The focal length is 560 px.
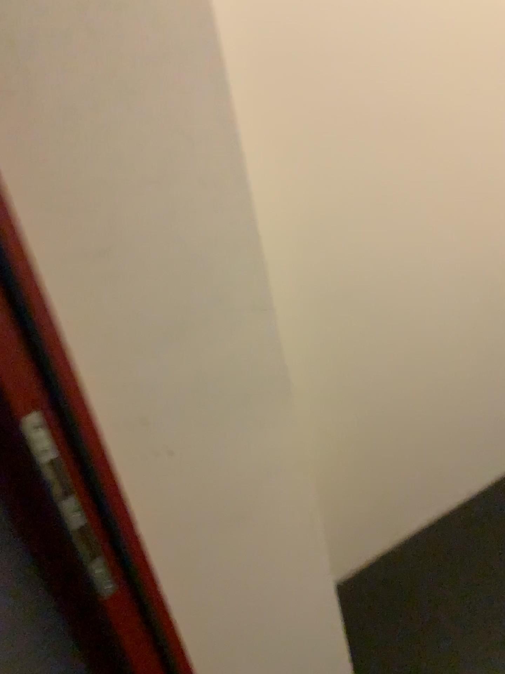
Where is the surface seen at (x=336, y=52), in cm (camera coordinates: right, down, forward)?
(17, -54, 110)

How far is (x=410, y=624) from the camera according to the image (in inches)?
55.2

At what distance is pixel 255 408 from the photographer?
29.3 inches

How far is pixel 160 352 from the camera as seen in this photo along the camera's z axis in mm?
614

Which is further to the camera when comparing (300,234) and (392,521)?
(392,521)

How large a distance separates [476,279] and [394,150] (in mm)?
453

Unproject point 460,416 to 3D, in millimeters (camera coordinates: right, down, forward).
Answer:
(600, 248, 1608)

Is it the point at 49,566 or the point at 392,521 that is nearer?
the point at 49,566

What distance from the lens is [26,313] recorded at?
48cm

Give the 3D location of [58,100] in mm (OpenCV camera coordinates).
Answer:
(-169, -201, 490)

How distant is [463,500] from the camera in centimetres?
173

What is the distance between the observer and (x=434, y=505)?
1.67 metres

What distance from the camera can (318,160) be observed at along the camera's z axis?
3.77 feet

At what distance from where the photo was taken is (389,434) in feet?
4.87

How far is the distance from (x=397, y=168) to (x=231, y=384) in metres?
0.77

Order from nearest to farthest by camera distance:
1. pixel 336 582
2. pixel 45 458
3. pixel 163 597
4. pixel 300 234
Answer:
1. pixel 45 458
2. pixel 163 597
3. pixel 300 234
4. pixel 336 582

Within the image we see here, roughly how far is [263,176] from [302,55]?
23 cm

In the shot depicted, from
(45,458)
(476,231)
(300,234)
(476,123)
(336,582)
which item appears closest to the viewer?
(45,458)

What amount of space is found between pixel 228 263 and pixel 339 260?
617 millimetres

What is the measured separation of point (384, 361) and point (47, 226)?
105 centimetres

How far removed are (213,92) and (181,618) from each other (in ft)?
2.06

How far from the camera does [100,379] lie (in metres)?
0.56

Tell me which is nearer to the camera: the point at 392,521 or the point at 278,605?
the point at 278,605
